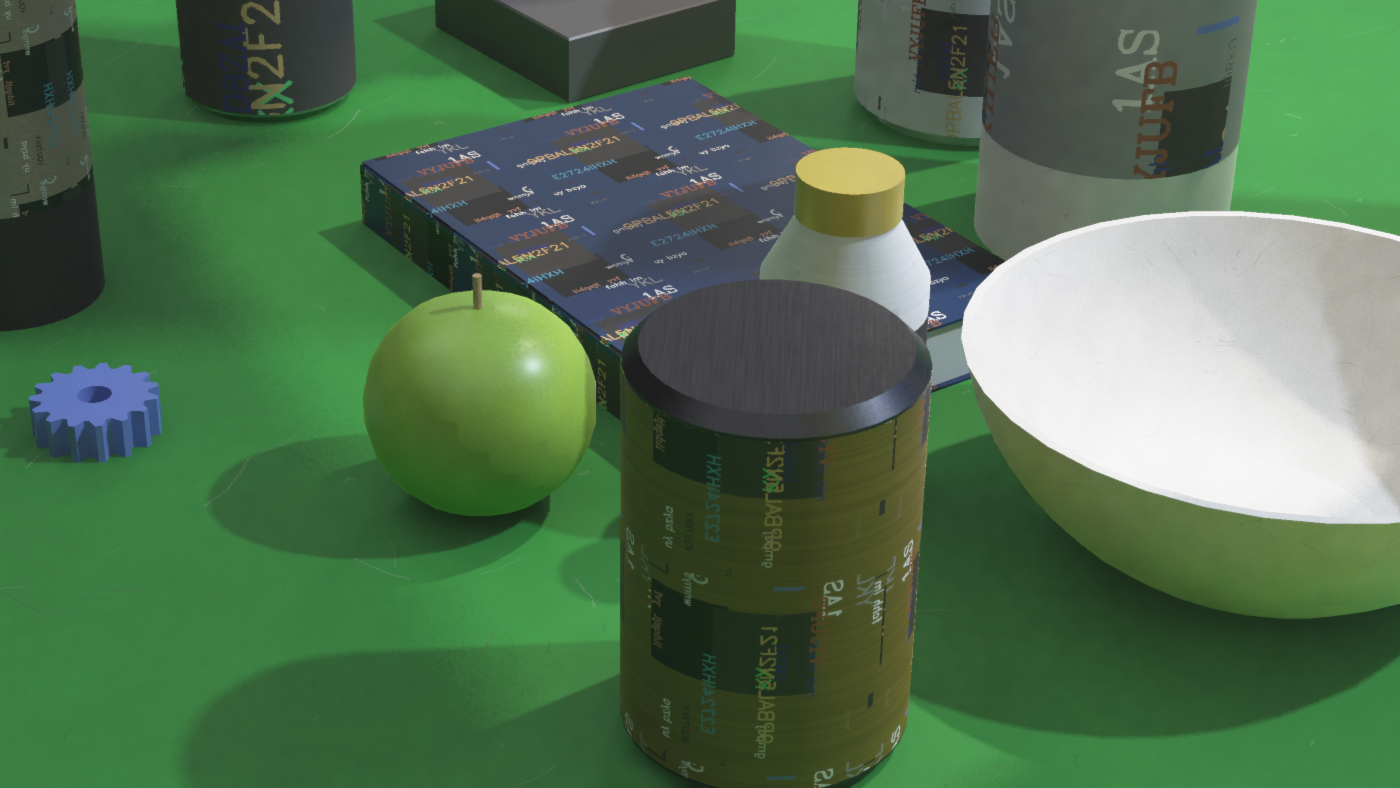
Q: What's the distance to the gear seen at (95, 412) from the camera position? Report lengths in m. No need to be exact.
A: 0.78 metres
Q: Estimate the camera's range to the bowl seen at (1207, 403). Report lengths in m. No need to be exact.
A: 0.80 metres
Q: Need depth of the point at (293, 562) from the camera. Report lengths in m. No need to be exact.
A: 0.74 metres
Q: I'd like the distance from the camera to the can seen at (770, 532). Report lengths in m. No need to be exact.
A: 0.61 metres
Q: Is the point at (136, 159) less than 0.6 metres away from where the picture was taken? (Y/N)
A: N
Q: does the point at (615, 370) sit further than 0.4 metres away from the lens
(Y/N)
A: Y
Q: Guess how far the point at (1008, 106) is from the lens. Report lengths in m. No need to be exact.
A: 0.88 metres
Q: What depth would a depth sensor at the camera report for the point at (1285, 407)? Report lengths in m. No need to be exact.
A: 0.80 metres
